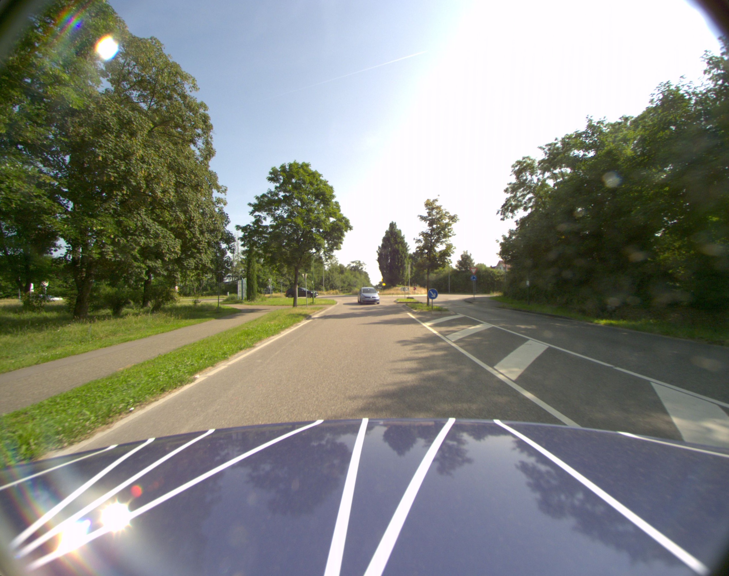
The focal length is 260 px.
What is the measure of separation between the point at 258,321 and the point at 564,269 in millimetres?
22319

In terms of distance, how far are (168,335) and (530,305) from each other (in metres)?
22.0

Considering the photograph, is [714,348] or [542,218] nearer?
[714,348]

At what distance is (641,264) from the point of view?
13.7 m

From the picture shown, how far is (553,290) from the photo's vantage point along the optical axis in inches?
717

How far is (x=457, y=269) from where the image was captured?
192 ft

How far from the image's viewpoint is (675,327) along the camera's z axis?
32.0 ft

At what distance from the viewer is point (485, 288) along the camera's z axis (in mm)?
53166

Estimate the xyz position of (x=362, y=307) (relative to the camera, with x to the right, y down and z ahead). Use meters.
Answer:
(-0.29, 1.36, 21.30)

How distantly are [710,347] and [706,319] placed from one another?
4.90 metres

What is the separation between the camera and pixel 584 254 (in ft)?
52.2

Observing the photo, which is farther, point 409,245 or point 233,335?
point 409,245

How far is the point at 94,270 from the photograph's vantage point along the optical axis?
1274cm

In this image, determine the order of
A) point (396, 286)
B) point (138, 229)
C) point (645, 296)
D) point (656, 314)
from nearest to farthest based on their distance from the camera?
point (138, 229), point (656, 314), point (645, 296), point (396, 286)

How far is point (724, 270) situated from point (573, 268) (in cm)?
786

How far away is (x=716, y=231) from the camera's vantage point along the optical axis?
892 cm

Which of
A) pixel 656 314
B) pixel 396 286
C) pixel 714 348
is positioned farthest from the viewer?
pixel 396 286

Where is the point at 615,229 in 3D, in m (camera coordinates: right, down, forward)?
(13.59, -3.35, 13.95)

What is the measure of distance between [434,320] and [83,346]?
41.5 feet

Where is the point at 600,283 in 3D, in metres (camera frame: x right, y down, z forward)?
(14.77, -0.46, 16.11)

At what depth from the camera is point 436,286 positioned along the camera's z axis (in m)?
59.5

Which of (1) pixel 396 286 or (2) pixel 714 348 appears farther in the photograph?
(1) pixel 396 286

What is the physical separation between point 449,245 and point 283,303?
56.2ft
